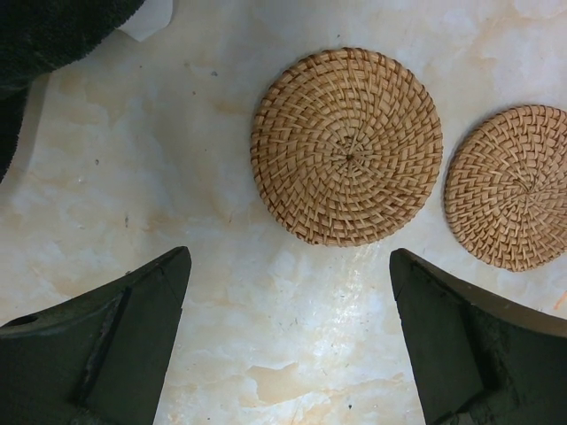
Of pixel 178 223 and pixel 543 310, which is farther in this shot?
pixel 543 310

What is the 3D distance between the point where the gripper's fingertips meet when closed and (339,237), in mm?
55

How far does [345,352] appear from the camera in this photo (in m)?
0.22

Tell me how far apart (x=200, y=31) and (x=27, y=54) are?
9.7 cm

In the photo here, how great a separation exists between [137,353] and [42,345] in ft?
0.14

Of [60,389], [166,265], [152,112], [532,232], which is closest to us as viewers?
[60,389]

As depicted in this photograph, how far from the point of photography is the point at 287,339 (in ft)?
0.69

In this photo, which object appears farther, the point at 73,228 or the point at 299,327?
the point at 299,327

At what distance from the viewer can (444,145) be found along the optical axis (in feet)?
0.65

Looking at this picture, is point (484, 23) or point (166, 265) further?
point (484, 23)

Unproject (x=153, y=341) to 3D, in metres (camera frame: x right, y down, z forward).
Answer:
(-0.044, 0.042, 0.112)

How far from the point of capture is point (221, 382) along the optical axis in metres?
0.21

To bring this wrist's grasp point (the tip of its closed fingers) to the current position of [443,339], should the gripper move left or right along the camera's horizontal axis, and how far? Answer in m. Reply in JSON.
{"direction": "right", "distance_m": 0.043}

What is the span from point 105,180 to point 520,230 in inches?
9.46

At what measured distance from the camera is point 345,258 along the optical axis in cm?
20.5

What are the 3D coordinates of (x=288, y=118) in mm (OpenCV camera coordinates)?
(0, -50, 181)

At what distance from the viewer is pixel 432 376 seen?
105 millimetres

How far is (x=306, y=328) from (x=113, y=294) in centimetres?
14.0

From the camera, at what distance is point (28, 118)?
172 millimetres

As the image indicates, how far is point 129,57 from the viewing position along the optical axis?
172mm

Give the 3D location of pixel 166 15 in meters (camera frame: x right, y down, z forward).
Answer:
(-0.059, -0.095, 0.165)

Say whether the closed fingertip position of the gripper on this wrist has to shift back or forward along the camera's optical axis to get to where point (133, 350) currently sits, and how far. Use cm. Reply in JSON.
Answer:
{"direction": "back", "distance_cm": 5.1}

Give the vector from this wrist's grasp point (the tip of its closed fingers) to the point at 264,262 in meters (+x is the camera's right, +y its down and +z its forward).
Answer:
(-0.015, 0.009, 0.051)

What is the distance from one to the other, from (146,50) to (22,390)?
0.16 metres

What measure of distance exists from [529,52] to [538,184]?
75 millimetres

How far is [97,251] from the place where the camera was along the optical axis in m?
0.19

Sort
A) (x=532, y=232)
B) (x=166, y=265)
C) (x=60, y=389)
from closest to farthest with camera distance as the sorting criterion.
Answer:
1. (x=60, y=389)
2. (x=166, y=265)
3. (x=532, y=232)
